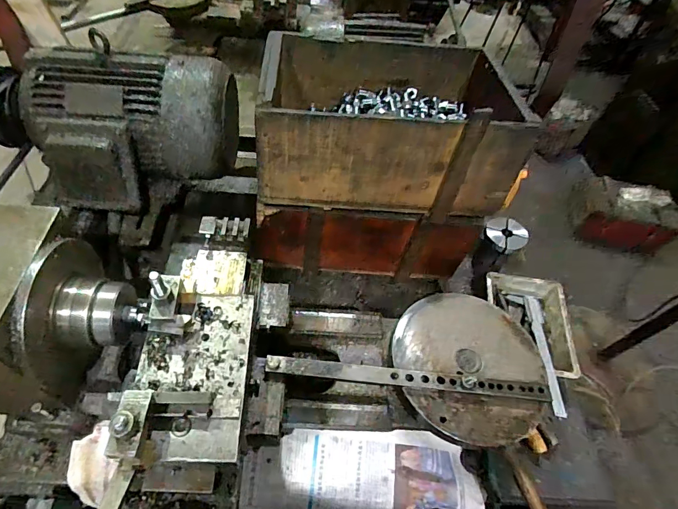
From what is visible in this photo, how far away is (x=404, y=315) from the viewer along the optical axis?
543 millimetres

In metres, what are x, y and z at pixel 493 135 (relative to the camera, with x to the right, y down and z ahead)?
(0.185, -0.145, 0.500)

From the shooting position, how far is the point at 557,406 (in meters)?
0.57

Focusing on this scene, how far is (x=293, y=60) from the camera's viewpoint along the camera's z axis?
2.097ft

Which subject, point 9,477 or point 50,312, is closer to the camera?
point 50,312

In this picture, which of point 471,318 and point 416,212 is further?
point 416,212

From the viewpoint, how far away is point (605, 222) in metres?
1.88

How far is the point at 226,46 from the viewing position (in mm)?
1434

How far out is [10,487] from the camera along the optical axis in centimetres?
49.4

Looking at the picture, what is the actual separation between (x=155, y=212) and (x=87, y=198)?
11.8 cm

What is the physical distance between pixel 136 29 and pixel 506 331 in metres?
1.39

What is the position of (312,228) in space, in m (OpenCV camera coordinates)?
(-0.044, -0.041, 0.630)

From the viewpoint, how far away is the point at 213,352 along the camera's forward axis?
1.369 feet

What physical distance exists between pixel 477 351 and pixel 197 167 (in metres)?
0.49

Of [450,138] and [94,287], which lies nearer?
[94,287]

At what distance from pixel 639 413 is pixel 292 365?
1.50 metres

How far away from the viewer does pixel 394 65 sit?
0.68 m

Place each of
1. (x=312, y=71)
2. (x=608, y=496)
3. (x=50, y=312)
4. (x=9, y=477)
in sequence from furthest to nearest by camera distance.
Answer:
(x=608, y=496) > (x=312, y=71) > (x=9, y=477) > (x=50, y=312)

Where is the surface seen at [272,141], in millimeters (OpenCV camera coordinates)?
(-86, -144, 500)

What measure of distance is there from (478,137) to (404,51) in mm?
261

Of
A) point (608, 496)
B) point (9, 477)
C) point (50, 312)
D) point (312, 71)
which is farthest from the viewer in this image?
point (608, 496)

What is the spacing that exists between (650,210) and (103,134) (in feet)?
6.92

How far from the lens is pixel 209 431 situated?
37.1cm
